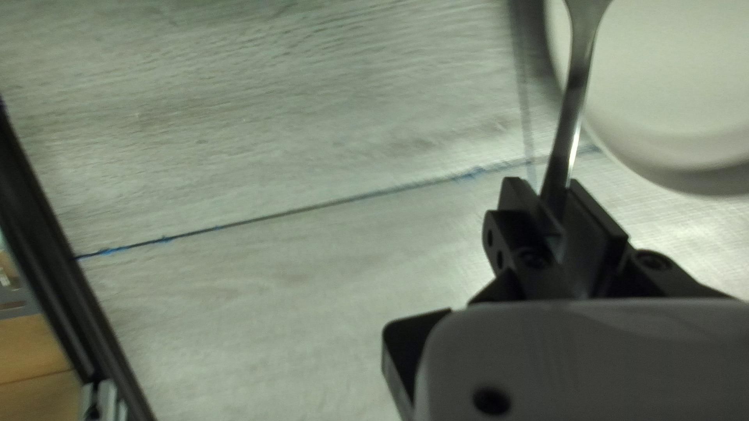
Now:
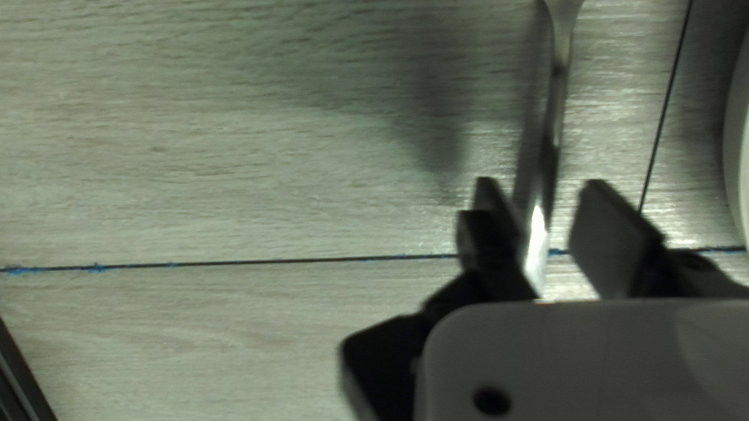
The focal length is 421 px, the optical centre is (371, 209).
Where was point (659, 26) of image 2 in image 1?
[499, 9]
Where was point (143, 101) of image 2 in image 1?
[190, 110]
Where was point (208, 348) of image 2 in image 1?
[249, 293]
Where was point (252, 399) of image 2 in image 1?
[287, 333]
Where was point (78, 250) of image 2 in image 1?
[151, 226]
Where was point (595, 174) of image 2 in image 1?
[488, 109]
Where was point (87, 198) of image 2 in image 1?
[156, 185]
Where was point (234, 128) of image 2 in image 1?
[250, 118]
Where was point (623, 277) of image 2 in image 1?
on the gripper
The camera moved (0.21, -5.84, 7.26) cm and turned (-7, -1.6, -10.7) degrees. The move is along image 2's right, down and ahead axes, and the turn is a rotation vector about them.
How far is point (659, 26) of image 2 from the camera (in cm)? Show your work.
Match in image 1: (499, 9)
Lens distortion: small
Corrected for the turn = (499, 9) rotated by (7, 1.6, 10.7) degrees = (564, -29)
Shift in x = 564 - 659 = -95 px
Pixels from centre = 564 - 371 = 193 px
Depth = (focal length × move right - pixels from centre × move ahead) / shift = (421 × 0.21 - 193 × 7.26) / (-95) = (88.41 - 1401.18) / (-95) = -1312.77 / (-95) = 13.8 cm
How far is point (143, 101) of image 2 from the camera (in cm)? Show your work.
Match in image 1: (190, 110)
Lens distortion: small
Corrected for the turn = (190, 110) rotated by (7, 1.6, 10.7) degrees = (223, 23)
Shift in x = 223 - 143 = 80 px
Pixels from centre = 223 - 371 = -148 px
Depth = (focal length × move right - pixels from centre × move ahead) / shift = (421 × 0.21 - (-148) × 7.26) / 80 = (88.41 - (-1074.48)) / 80 = 1162.89 / 80 = 14.5 cm
